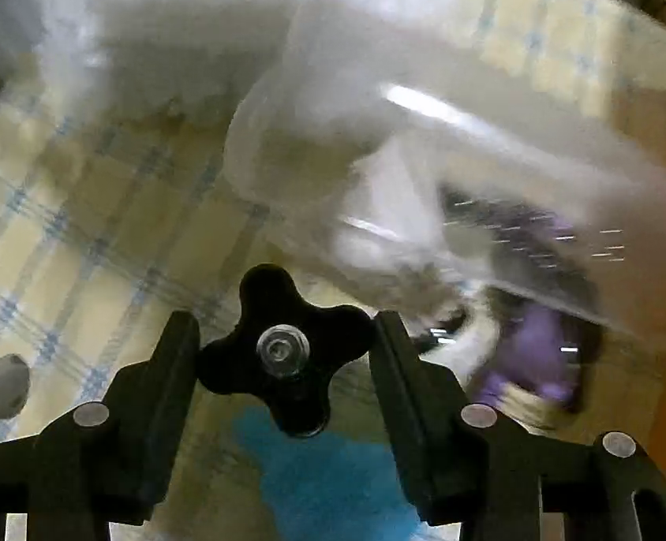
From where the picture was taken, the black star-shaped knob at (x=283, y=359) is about 0.11 m away.
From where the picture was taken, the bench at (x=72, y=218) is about 0.19 m away.
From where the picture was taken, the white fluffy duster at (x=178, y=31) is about 0.16 m away.
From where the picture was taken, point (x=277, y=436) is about 0.16 m away.
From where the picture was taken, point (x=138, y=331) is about 0.17 m away.
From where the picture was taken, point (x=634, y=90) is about 0.20 m away.
